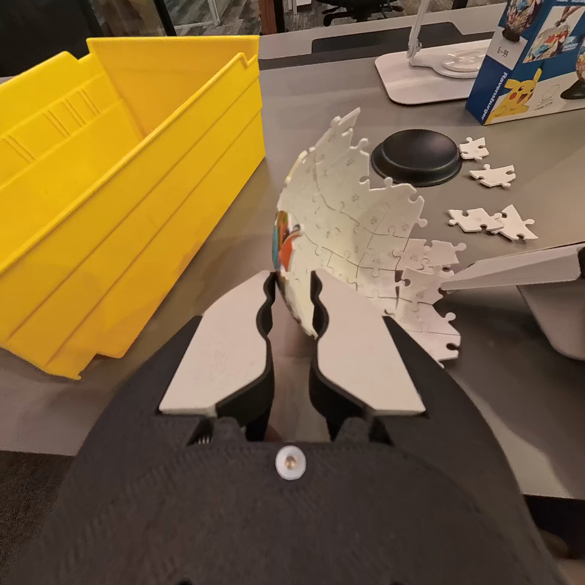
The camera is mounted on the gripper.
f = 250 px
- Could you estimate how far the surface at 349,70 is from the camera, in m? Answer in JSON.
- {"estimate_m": 0.391}
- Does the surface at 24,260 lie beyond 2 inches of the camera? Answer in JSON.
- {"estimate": true}
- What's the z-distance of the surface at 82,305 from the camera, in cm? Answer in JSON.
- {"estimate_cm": 14.1}
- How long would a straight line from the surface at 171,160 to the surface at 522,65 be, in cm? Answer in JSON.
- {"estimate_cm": 33.4}
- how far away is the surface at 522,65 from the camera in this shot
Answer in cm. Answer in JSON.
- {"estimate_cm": 23.4}
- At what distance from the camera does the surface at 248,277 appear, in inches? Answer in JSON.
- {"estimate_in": 8.3}
